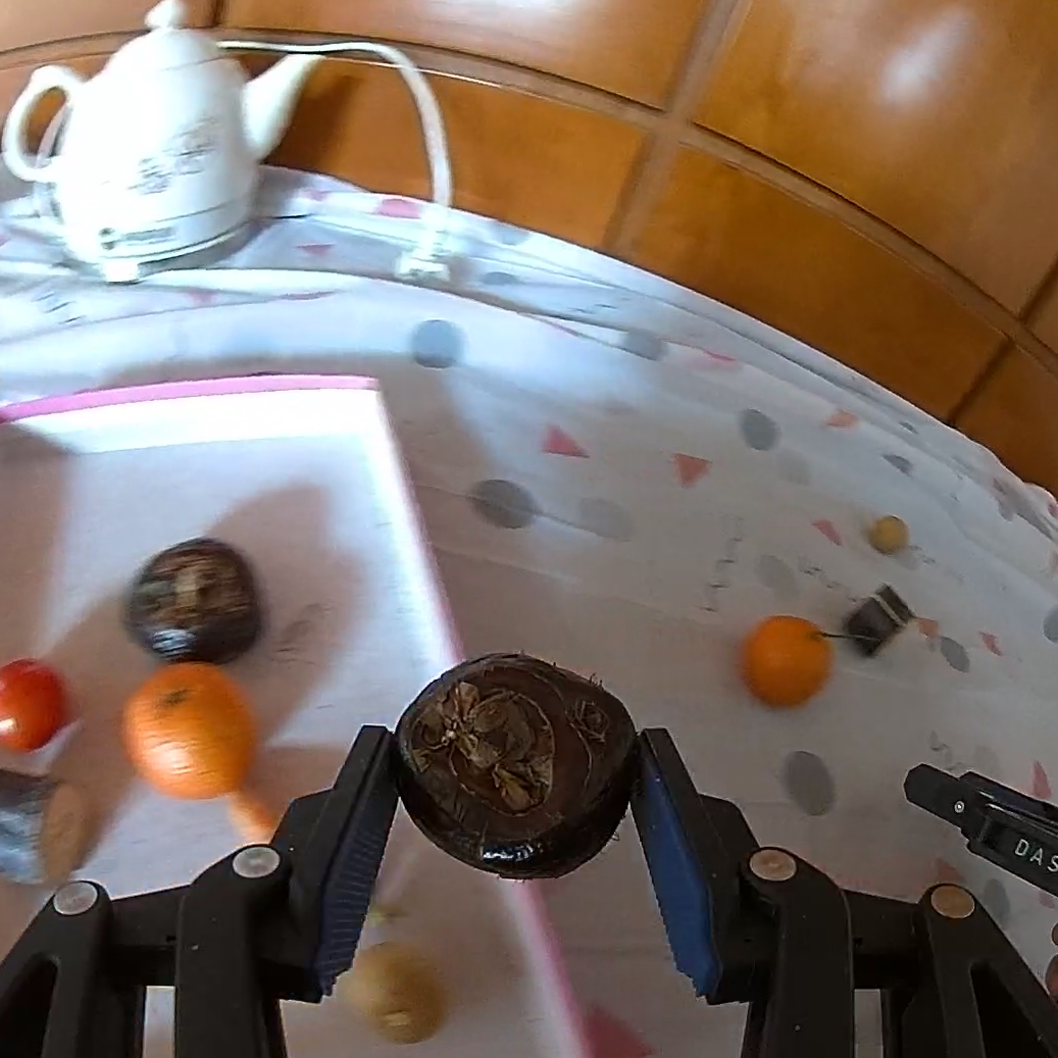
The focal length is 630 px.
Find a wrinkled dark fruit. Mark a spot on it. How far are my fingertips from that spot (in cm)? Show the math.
Where the fingertips would meet: pixel (509, 741), depth ≈ 13.1 cm
Wrinkled dark fruit: pixel (513, 752), depth ≈ 10.6 cm
Ahead = object depth - fingertip depth = 10.6 - 13.1 = -2.5 cm
Right of the fingertips ≈ 0.1 cm
Down from the fingertips ≈ -0.5 cm
Total distance = sqrt(ahead^2 + right^2 + down^2) = sqrt((-2.5)^2 + 0.1^2 + (-0.5)^2) = 2.6 cm
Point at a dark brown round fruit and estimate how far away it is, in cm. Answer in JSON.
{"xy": [196, 600], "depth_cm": 18.0}
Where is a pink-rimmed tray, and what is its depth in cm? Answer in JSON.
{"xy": [70, 490], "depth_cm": 21.8}
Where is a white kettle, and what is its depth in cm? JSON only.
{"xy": [161, 149], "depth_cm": 27.5}
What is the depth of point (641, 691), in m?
0.243
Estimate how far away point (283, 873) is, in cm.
7.3
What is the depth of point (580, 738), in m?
0.108
